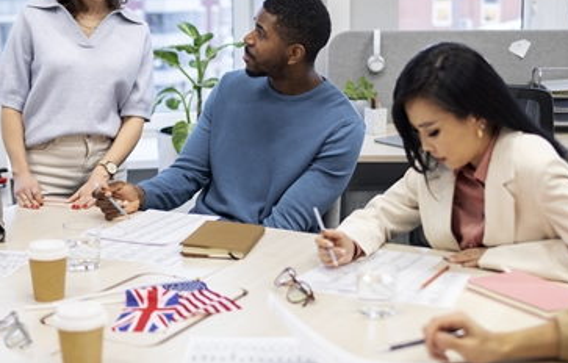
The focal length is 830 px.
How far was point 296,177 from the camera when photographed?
2268 mm

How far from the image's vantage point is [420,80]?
165cm

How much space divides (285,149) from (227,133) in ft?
0.64

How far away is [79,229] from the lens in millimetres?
1741

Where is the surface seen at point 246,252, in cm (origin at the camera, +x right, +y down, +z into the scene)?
(-8, 15, 177)

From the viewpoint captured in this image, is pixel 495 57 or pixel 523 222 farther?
pixel 495 57

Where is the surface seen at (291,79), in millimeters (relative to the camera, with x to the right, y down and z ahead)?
(22, -289, 2335)

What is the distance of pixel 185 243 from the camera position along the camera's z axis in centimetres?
177

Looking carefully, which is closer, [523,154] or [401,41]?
[523,154]

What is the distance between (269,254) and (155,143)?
253 centimetres

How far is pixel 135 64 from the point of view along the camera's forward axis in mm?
2476

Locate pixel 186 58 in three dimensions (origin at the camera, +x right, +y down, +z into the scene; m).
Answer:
(-0.47, -0.60, 4.01)

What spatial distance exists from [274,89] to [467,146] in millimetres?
833

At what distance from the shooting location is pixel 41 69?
238cm

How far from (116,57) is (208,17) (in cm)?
170

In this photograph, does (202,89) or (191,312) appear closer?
(191,312)

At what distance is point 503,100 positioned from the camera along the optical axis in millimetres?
1669

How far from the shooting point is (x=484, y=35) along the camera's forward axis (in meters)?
3.63

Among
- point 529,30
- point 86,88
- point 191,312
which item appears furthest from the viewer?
point 529,30

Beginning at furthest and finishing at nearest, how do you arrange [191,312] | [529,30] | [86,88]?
[529,30] → [86,88] → [191,312]

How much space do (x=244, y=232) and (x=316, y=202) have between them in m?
0.40

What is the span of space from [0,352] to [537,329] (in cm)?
80

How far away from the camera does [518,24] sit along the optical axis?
13.9 feet
